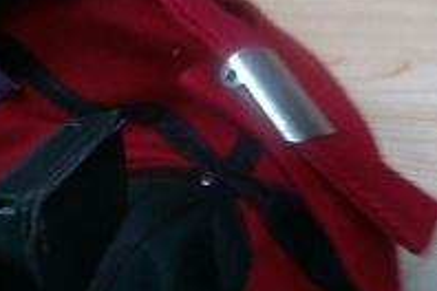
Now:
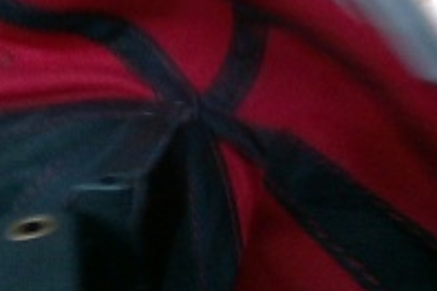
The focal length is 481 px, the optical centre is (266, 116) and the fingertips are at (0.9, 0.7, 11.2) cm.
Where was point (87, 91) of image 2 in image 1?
[139, 162]
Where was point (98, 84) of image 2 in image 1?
[146, 157]
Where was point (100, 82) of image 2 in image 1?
[148, 155]
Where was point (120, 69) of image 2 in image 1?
[162, 144]
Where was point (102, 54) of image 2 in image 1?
[148, 134]
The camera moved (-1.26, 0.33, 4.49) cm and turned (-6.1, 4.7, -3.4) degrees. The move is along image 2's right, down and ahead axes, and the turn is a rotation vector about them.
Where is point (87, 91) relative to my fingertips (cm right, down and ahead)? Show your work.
Match in image 1: (139, 162)
Lens distortion: small, but the point shifts too little to triangulate reliably
Depth: about 16.4 cm
Right of the camera = (x - centre x) * depth / focal length = (87 - 266) * 16.4 / 481 = -6.1 cm
Down from the camera = (y - centre y) * depth / focal length = (91 - 116) * 16.4 / 481 = -0.9 cm
From the fingertips = (right, down, depth) - fingertips = (-6.1, -0.9, 16.4) - (0.9, 0.7, 11.2) = (-7.0, -1.6, 5.2) cm
Between the fingers? no
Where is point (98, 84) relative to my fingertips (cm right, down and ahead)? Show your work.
Match in image 1: (146, 157)
Lens distortion: small
With the camera's turn undone = (146, 157) rotated by (6.1, -4.7, 3.4) degrees = (103, 98)
Shift in y = 98 - 84 = 14 px
Pixels from centre = 98 - 116 = -18 px
Depth = (focal length * move down - pixels from centre * move ahead) / shift = (481 * 0.33 - (-18) * 4.49) / 14 = (158.73 - (-80.82)) / 14 = 239.55 / 14 = 17.1 cm
Right of the camera = (x - centre x) * depth / focal length = (98 - 266) * 17.1 / 481 = -6.0 cm
Down from the camera = (y - centre y) * depth / focal length = (84 - 116) * 17.1 / 481 = -1.1 cm
From the fingertips = (right, down, depth) - fingertips = (-6.0, -1.1, 17.1) - (0.9, 0.7, 11.2) = (-6.9, -1.8, 5.9) cm
Between the fingers? no
